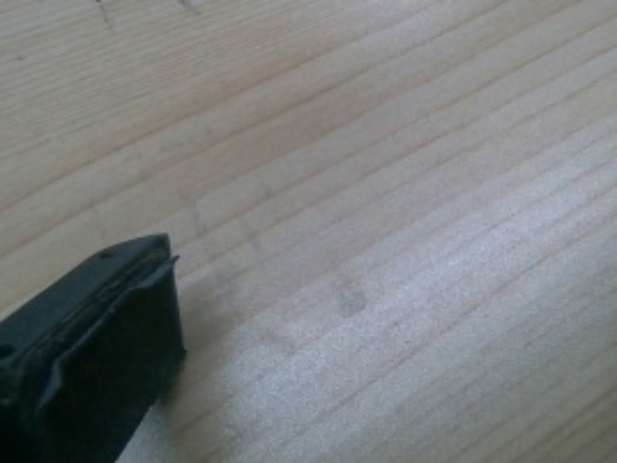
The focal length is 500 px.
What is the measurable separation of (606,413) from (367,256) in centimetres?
5.4

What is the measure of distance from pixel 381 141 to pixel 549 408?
0.067m

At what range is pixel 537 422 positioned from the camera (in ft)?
0.286

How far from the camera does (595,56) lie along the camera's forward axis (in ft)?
0.397

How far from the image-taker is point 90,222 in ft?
0.381

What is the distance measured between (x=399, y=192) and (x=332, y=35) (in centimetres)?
5.1

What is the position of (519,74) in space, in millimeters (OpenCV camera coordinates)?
(54, -40, 121)

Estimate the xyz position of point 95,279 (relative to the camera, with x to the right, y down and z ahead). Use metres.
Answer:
(-0.029, 0.007, 0.074)

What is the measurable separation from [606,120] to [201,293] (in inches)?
4.00

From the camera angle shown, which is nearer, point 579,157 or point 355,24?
point 579,157

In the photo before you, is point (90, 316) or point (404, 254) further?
point (404, 254)

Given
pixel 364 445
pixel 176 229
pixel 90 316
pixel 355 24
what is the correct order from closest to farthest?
1. pixel 90 316
2. pixel 364 445
3. pixel 176 229
4. pixel 355 24

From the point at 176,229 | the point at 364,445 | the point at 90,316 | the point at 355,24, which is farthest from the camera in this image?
the point at 355,24

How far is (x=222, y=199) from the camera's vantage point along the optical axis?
11.5cm

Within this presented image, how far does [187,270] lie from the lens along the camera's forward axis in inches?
4.28

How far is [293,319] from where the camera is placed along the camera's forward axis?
10.1 centimetres

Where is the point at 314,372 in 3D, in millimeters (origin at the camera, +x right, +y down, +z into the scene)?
(1, 27, 96)

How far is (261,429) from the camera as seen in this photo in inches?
3.68

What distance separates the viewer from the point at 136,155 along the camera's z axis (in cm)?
12.3

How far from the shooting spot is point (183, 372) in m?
0.100

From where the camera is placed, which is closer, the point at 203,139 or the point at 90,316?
the point at 90,316

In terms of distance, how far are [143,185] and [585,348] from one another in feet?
0.330
